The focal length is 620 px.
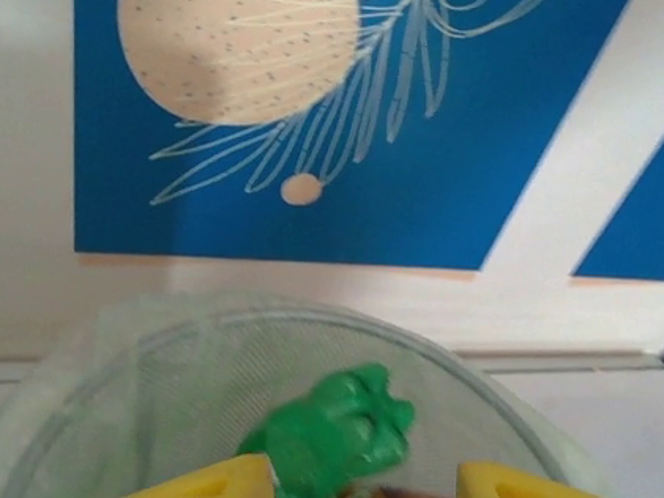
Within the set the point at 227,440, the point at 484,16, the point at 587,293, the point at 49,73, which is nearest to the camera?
the point at 227,440

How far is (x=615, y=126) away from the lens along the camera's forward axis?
58.8cm

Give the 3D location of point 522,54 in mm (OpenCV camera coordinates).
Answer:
(160, -163, 514)

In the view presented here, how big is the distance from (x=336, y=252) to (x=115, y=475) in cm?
33.1

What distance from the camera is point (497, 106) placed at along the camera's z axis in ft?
1.786

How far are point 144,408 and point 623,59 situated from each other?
483mm

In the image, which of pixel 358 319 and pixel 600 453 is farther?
pixel 600 453

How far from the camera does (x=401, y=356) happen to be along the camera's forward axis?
355 mm

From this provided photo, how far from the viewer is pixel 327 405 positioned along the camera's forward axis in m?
0.331

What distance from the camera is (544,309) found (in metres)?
0.760

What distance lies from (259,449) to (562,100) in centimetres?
40.3

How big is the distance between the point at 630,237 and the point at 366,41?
414mm

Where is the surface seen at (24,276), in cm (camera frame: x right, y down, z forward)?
(-27.4, 2.5, 55.9)

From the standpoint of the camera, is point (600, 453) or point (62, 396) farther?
point (600, 453)

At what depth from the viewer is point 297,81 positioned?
0.489m

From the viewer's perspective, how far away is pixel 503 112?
550 mm

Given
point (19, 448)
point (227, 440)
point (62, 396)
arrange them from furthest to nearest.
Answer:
point (227, 440) > point (62, 396) > point (19, 448)

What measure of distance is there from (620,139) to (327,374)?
421 millimetres

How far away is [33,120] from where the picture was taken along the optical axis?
465 mm

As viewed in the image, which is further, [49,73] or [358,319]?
[49,73]

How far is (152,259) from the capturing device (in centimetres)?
57.8

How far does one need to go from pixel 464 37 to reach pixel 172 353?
339 millimetres

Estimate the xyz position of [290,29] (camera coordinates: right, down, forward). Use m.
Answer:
(-0.030, -0.162, 0.460)
